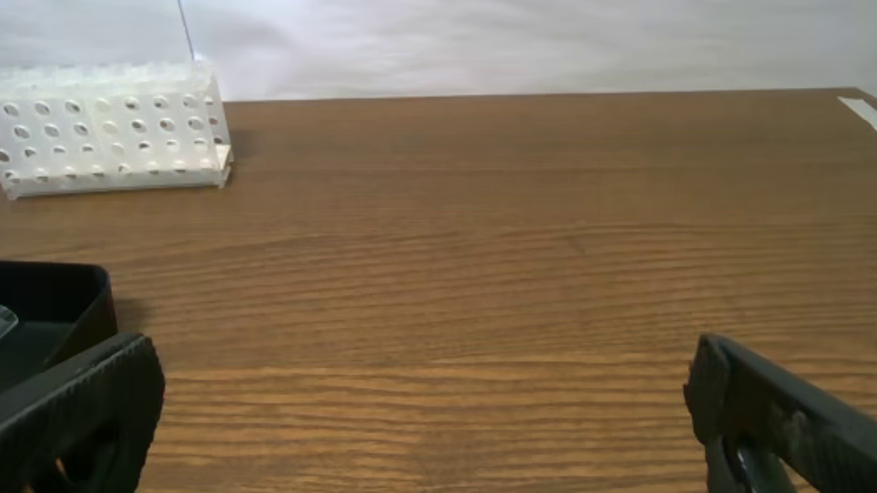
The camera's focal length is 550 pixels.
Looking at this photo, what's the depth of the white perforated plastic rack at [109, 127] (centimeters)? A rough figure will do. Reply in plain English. Its depth is about 43 cm.
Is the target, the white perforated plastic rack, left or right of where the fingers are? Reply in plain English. My answer: left.
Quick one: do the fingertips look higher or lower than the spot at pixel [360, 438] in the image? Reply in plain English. In the image, the fingertips appear higher than the spot at pixel [360, 438].
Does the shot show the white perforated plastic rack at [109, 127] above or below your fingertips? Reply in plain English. In the shot, the white perforated plastic rack at [109, 127] is above the fingertips.
